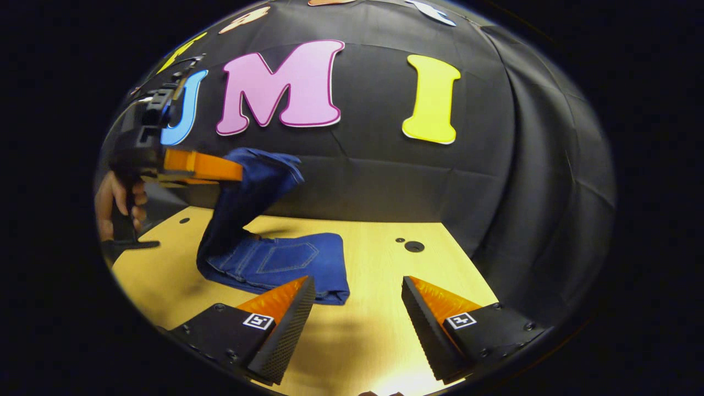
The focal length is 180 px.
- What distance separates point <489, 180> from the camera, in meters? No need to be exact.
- About 0.47 meters
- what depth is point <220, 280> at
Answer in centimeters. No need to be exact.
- About 26 centimeters
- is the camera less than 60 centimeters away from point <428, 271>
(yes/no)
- Yes
